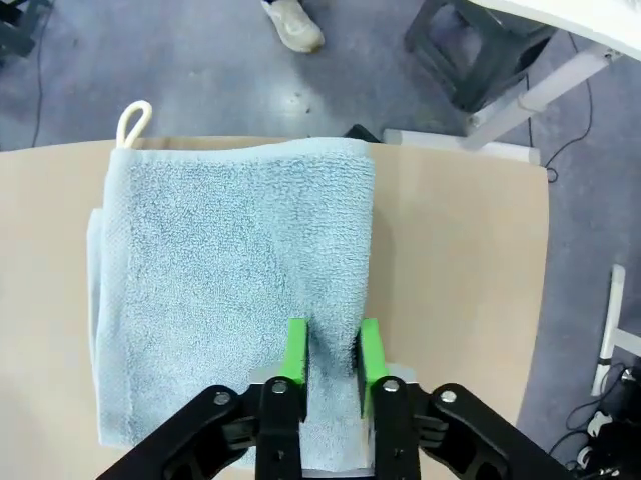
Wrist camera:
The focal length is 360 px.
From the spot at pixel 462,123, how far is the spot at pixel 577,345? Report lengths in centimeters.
86.8 cm
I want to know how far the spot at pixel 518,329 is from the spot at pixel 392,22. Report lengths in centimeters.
116.6 cm
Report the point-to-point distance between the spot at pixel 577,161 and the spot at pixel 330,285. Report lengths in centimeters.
124.5 cm
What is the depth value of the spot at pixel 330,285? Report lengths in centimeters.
15.6 cm
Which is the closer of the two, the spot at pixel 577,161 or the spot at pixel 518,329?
the spot at pixel 518,329
